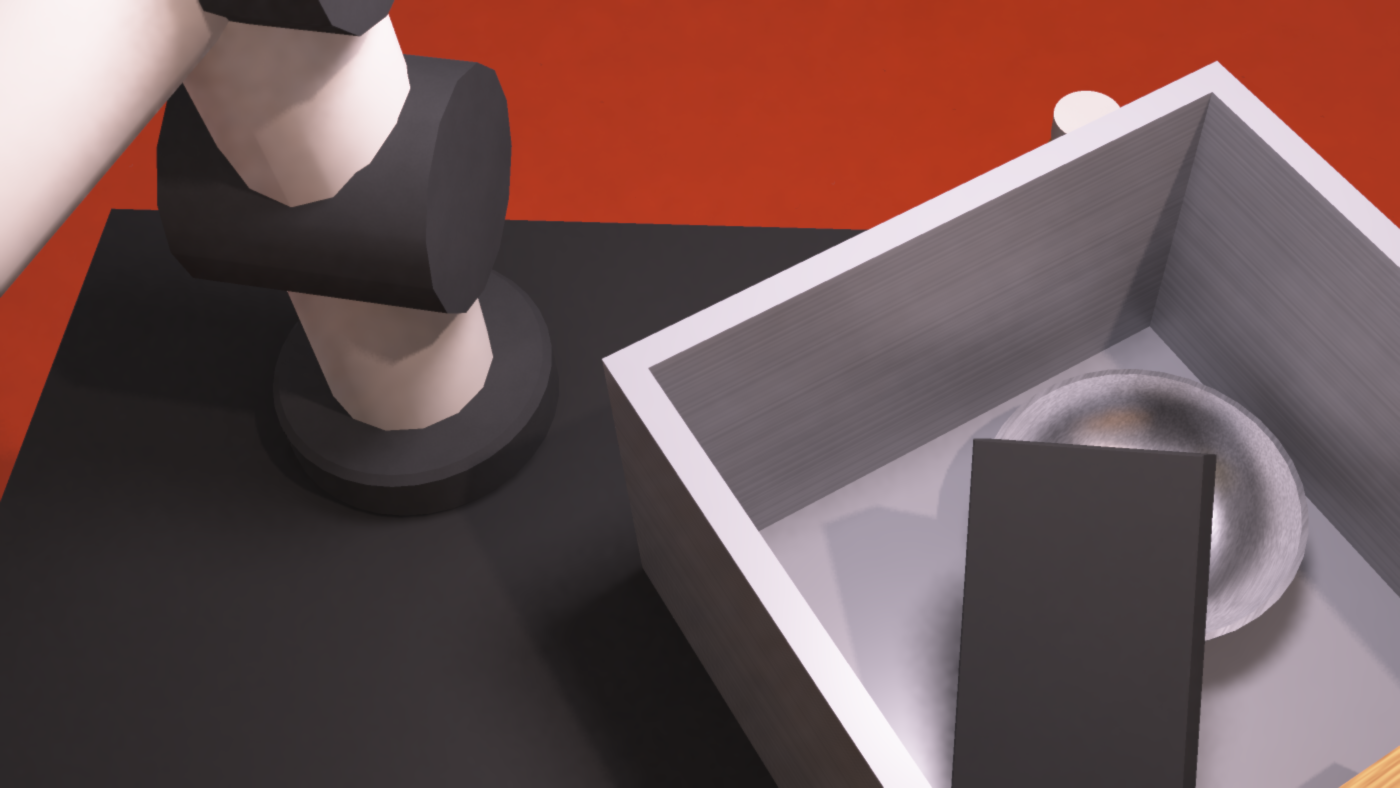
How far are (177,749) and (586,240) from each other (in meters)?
0.337

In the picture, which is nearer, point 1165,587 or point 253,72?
point 253,72

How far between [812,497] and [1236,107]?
0.260m

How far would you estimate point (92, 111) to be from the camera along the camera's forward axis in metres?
0.539

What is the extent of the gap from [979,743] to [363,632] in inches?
11.60

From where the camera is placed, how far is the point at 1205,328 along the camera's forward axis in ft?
2.602

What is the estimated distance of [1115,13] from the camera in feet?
6.165

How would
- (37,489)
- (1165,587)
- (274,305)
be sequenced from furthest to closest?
(274,305) → (37,489) → (1165,587)

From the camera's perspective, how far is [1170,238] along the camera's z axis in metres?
0.782

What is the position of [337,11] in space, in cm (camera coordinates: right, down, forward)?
(-11.8, -12.5, 53.8)

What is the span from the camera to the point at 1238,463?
0.770 metres

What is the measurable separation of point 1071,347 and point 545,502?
0.269 m

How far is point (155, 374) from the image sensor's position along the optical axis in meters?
0.868

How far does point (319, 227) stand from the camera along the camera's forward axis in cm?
65.7

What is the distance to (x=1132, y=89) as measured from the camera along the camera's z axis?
181.1 cm

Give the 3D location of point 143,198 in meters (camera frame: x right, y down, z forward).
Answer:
(-0.611, -0.215, 1.814)

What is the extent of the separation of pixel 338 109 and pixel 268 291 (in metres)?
0.300

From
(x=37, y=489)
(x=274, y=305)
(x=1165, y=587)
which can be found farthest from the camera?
(x=274, y=305)

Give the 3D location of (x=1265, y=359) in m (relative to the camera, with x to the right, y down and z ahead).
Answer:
(0.260, -0.016, 0.758)

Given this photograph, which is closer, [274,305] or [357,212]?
[357,212]

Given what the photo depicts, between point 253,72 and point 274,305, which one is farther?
point 274,305

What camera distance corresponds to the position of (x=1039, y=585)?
0.648 metres

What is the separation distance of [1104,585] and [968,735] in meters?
0.082
